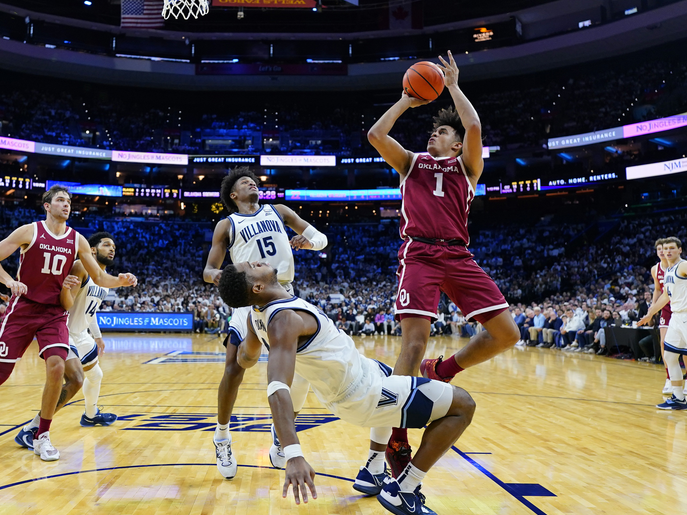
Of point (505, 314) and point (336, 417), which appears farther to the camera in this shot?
point (336, 417)

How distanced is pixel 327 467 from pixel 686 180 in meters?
30.9

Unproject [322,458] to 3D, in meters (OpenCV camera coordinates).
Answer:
(-0.16, 1.58, 4.57)

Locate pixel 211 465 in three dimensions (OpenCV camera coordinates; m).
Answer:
(-1.00, 1.58, 4.42)

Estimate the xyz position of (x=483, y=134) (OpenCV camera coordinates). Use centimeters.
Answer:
(835, -733, 3454)

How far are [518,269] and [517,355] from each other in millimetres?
16558

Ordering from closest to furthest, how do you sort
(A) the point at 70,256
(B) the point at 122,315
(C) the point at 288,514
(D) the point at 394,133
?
(C) the point at 288,514, (A) the point at 70,256, (B) the point at 122,315, (D) the point at 394,133

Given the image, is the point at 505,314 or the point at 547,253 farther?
the point at 547,253

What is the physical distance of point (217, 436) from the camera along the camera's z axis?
4116mm

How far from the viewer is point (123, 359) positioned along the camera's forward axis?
42.8 feet

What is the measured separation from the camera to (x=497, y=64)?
34.1 m

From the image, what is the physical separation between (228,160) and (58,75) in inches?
458

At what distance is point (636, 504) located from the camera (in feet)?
11.1

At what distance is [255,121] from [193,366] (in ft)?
96.9

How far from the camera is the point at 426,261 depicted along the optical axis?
13.3 ft

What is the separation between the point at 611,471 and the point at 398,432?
5.69ft

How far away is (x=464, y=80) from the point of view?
3670cm

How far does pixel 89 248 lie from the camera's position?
5.23 metres

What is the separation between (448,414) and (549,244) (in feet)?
103

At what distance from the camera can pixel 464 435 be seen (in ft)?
18.0

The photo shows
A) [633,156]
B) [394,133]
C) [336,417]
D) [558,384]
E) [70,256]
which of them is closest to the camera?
[70,256]

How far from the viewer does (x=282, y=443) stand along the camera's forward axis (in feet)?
8.41

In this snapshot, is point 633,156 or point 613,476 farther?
point 633,156
